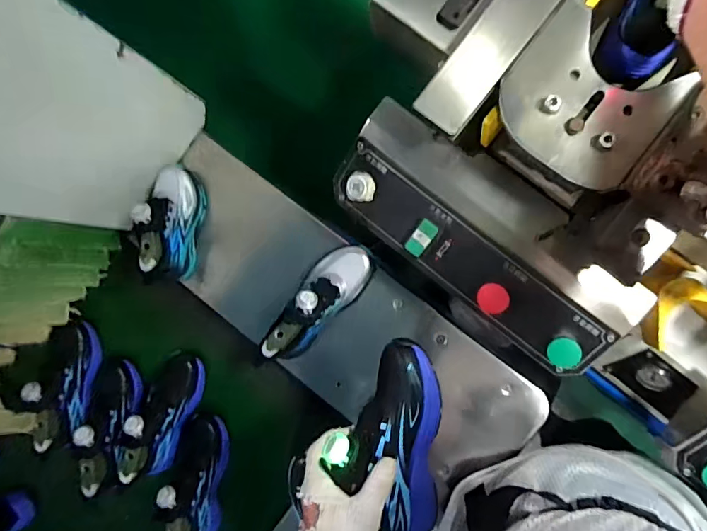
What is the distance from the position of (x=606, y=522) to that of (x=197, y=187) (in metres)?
0.752

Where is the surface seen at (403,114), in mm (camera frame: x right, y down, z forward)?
(65, -195, 588)

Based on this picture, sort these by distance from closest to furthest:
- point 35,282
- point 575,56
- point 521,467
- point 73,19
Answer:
point 575,56, point 73,19, point 521,467, point 35,282

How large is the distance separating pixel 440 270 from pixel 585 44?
0.305 metres

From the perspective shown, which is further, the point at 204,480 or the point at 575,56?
the point at 204,480

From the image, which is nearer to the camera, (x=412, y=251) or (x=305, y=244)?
(x=412, y=251)

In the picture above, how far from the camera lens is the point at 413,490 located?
514 mm

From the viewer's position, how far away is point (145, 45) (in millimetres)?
1951

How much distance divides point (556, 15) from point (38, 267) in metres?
0.807

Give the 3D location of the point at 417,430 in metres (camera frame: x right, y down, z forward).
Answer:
(0.072, 0.185, 0.508)

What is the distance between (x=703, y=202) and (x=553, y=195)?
0.645 feet

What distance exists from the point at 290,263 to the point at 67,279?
0.383 metres

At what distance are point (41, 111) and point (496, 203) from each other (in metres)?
0.615

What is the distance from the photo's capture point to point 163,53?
197.5cm

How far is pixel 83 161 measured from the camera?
743mm

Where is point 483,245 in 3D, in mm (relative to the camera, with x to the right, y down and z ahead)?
(169, -26, 585)

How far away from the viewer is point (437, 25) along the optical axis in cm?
51.6

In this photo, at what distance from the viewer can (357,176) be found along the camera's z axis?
24.16 inches

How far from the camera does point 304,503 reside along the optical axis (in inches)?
18.32

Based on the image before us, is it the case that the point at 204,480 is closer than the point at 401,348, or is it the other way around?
the point at 401,348

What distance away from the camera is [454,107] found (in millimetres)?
473

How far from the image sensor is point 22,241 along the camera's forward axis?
2.283 ft

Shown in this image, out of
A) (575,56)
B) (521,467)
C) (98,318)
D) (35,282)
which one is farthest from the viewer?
(98,318)
